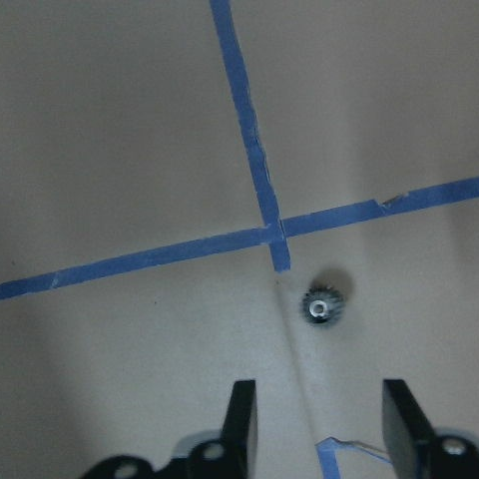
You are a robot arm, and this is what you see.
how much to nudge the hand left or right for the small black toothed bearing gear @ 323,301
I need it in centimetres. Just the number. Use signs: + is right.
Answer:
+0.9
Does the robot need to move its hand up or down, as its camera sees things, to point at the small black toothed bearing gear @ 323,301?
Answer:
up
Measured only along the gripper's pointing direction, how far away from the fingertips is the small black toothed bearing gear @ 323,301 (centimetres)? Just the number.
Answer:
9.1
